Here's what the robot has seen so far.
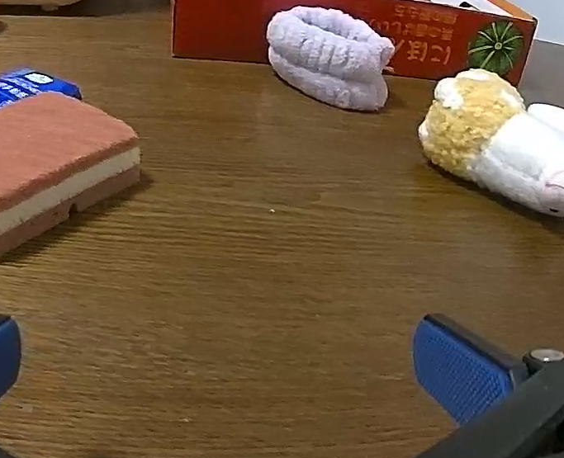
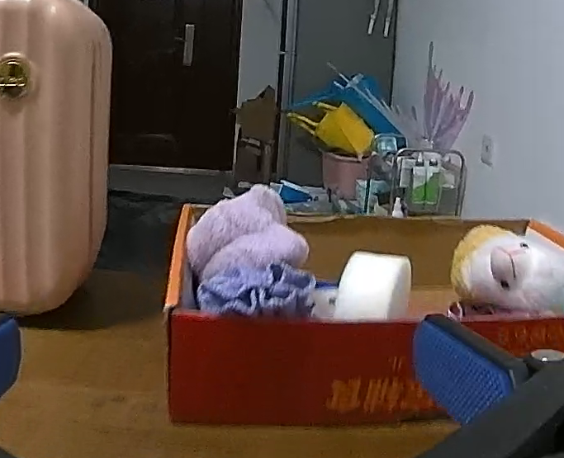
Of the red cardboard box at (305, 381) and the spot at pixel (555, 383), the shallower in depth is the spot at pixel (555, 383).
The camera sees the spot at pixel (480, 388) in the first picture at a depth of 11.4 centimetres.
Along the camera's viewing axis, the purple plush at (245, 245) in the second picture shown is 36.3 centimetres out.
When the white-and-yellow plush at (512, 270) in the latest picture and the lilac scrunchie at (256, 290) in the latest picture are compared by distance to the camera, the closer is the lilac scrunchie.
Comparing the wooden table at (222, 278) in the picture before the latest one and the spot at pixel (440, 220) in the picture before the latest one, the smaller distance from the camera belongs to the wooden table at (222, 278) in the picture before the latest one.
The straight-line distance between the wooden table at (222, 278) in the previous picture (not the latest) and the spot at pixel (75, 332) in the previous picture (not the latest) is 7.0 centimetres.
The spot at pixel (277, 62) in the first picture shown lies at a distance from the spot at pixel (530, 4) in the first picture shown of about 114.9 centimetres.
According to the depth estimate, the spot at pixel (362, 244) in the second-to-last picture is 30.2 centimetres from the camera.
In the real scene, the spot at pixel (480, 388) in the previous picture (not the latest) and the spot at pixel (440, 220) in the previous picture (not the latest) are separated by 22.6 centimetres, point to point.
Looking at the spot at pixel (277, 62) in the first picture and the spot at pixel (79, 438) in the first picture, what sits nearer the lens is the spot at pixel (79, 438) in the first picture.
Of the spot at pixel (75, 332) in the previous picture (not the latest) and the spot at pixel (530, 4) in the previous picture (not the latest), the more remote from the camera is the spot at pixel (530, 4) in the previous picture (not the latest).
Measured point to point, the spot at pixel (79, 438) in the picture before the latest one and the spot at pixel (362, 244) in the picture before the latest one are 16.8 centimetres apart.
